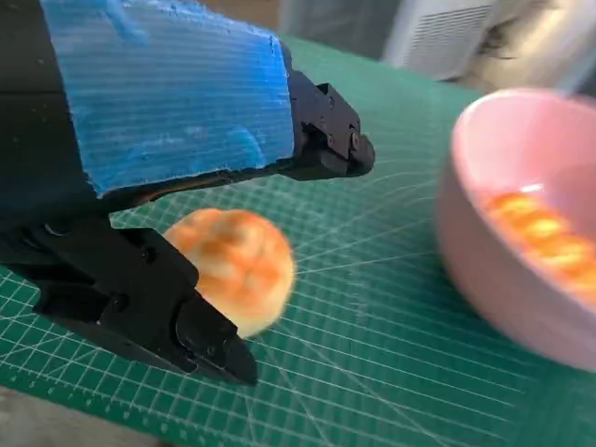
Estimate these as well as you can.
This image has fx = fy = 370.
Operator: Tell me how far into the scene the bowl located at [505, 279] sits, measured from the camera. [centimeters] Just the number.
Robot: 17.1
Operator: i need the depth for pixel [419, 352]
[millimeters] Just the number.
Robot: 216
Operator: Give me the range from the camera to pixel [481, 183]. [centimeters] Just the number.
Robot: 26.1
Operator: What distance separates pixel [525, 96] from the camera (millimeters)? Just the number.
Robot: 249
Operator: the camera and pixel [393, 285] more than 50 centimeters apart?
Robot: No.
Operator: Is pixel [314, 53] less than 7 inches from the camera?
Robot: No.
